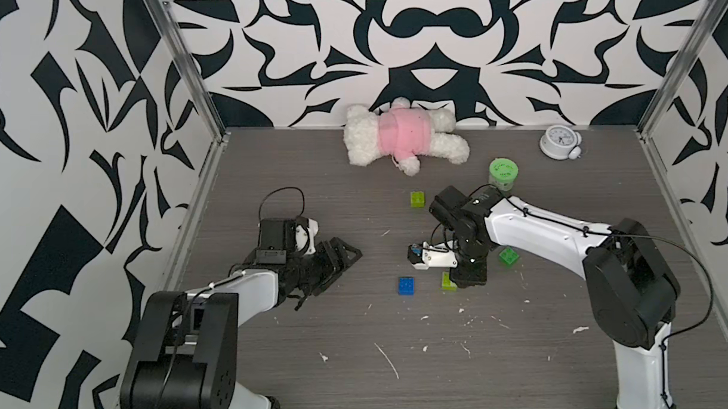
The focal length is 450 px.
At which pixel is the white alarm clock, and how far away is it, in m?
(557, 141), 1.159 m
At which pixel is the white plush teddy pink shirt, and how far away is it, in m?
(405, 134), 1.096 m
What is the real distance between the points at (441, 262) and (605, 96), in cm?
69.1
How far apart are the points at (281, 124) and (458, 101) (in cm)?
50.0
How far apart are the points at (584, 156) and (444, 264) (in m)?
0.54
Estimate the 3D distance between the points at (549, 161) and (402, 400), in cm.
67.0
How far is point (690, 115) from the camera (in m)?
1.10
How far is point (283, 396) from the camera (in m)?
0.82
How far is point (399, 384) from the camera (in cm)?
82.6
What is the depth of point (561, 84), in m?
1.18
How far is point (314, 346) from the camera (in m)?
0.87
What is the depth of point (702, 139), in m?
1.05
